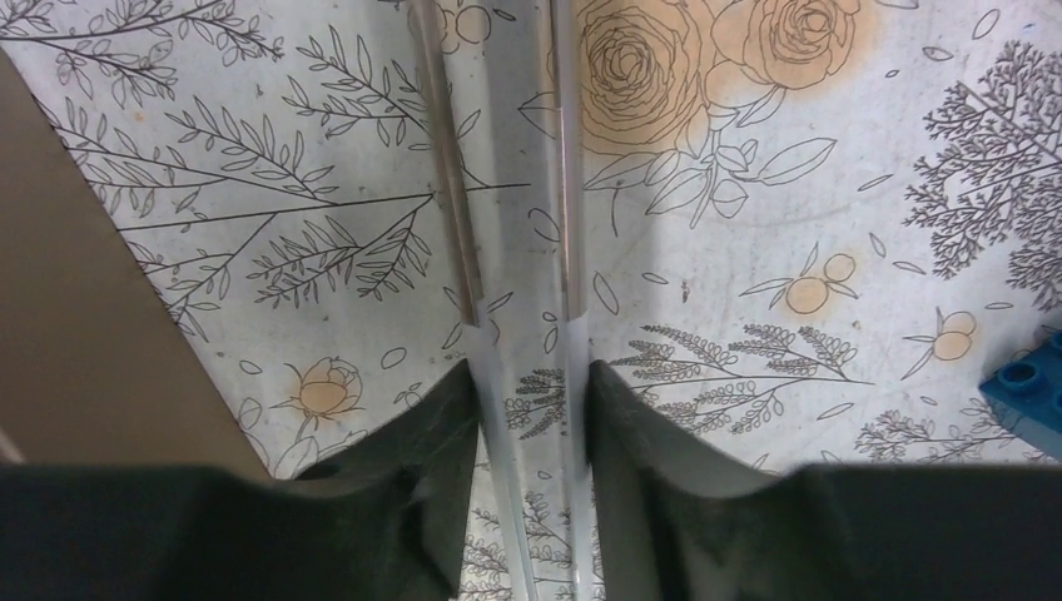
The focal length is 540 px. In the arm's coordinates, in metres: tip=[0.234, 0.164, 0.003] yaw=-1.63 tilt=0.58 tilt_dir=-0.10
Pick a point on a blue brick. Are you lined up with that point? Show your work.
Blue brick: pixel (1023, 388)
Where the gripper would land: (532, 370)
Error right in the picture ~ 0.133 m
Error up in the picture ~ -0.004 m
Picture right, in the arm's axes = (cos(yaw), sin(yaw)) = (cos(-1.63), sin(-1.63)) = (-0.059, -0.998)
Picture up, in the arm's axes = (-sin(yaw), cos(yaw)) = (0.998, -0.059)
Move = error right * picture right + error up * picture up = 0.133 * (-0.059, -0.998) + (-0.004) * (0.998, -0.059) = (-0.012, -0.132) m
Goal = tip + move = (0.234, 0.164) + (-0.012, -0.132) = (0.222, 0.032) m
Distance to move = sqrt((-0.012)**2 + (-0.132)**2) = 0.133 m
Lined up (within 0.02 m)? 0.133 >= 0.02, so no
